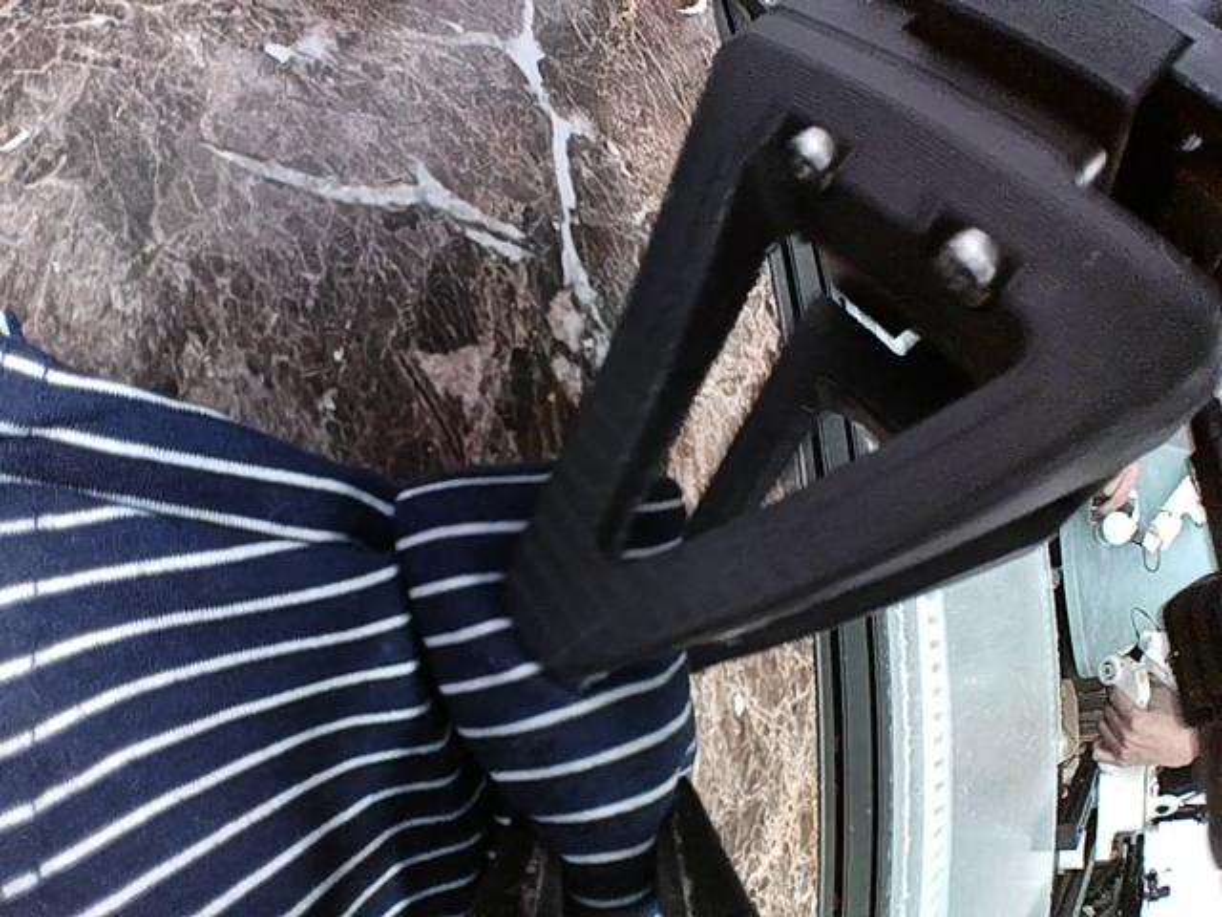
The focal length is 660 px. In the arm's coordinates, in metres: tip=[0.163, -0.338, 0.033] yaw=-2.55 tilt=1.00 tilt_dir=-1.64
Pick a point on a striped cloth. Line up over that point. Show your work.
Striped cloth: pixel (277, 705)
Where the gripper would land: (521, 788)
Offset right in the picture: about -0.048 m
Offset up in the picture: about 0.017 m
Picture right, in the arm's axes = (cos(yaw), sin(yaw)) = (cos(-2.55), sin(-2.55)) = (-0.830, -0.558)
Picture up, in the arm's axes = (-sin(yaw), cos(yaw)) = (0.558, -0.830)
Move = offset right * picture right + offset up * picture up = -0.048 * (-0.830, -0.558) + 0.017 * (0.558, -0.830) = (0.049, 0.013) m
Goal = tip + move = (0.163, -0.338) + (0.049, 0.013) = (0.212, -0.325) m
Length of the move = sqrt(0.049^2 + 0.013^2) = 0.051 m
Lined up before the move (within 0.02 m)? 0.051 >= 0.02, so no
